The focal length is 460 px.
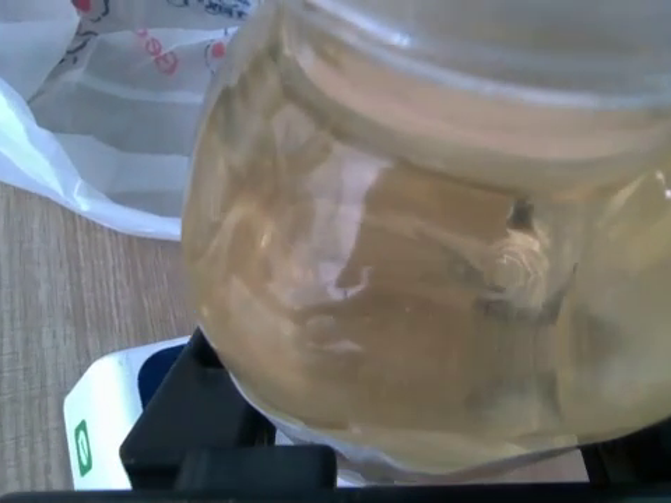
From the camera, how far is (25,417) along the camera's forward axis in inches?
7.18

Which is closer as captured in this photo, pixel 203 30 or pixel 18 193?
pixel 18 193

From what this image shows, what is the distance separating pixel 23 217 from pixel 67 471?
0.383ft

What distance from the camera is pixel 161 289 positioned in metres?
0.240

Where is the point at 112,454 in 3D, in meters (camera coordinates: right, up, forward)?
(-0.070, -0.065, 0.150)

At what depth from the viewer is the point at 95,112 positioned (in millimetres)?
270

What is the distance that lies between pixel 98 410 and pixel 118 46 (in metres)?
0.233

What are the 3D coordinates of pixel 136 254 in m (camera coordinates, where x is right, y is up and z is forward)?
(-0.102, -0.002, 0.242)

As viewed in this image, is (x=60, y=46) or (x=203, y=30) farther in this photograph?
(x=203, y=30)

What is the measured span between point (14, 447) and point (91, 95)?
0.190m

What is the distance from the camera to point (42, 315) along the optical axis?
0.204 meters

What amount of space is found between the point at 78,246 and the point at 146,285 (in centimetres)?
3.5

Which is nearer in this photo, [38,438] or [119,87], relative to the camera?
[38,438]

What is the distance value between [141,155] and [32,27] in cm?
8.4

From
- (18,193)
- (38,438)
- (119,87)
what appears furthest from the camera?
(119,87)

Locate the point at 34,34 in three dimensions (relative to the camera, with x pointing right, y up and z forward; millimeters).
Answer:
(-161, 117, 255)

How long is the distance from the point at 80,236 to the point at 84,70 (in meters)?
0.108

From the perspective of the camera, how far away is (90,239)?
234mm

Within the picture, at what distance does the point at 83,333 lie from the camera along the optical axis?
0.685 feet

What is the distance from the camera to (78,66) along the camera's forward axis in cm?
27.1

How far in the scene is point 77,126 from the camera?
0.848ft

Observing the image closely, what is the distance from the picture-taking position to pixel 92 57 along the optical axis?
278 millimetres

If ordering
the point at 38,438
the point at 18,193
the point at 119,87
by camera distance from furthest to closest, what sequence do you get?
1. the point at 119,87
2. the point at 18,193
3. the point at 38,438
